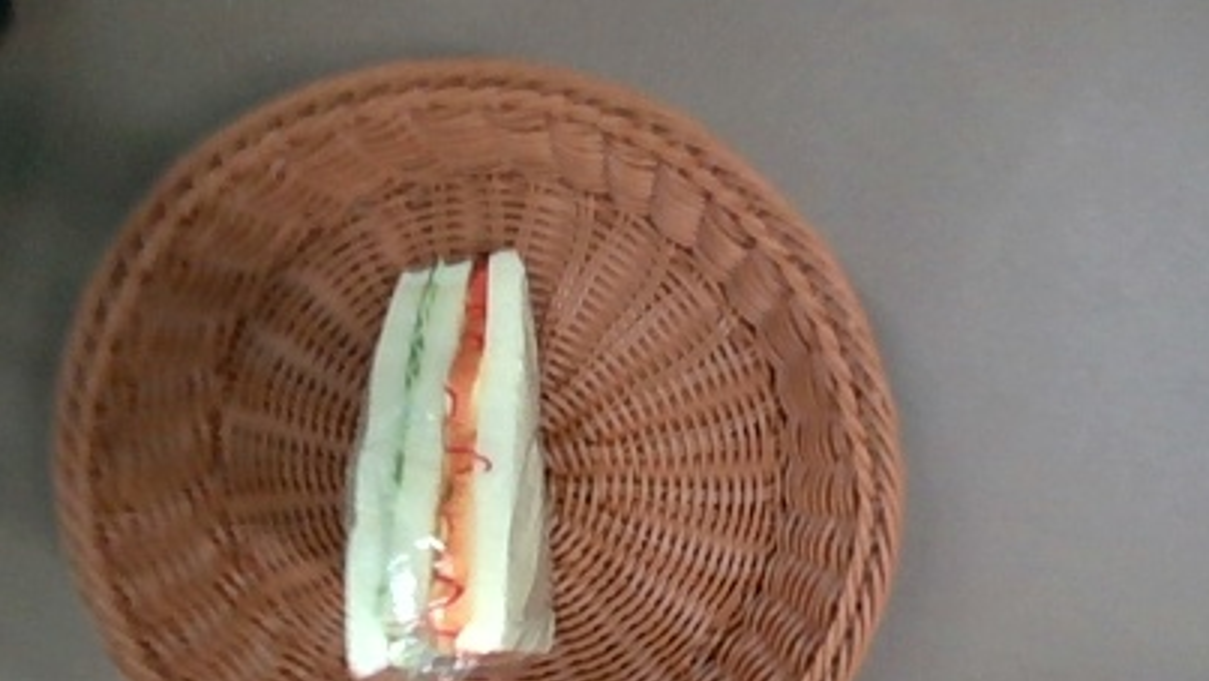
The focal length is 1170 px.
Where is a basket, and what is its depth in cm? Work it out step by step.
Position in the image: (721, 421)
Endpoints: (58, 469), (901, 469)
Span in pixels = 901 - 58 = 843 px
Real span ~ 29.1 cm
Distance from the camera = focal length * real span / span in pixels = 1170 * 29.1 / 843 = 40.4 cm
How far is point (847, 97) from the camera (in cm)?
42.6
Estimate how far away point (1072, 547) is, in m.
0.46
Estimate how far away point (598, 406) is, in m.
0.43
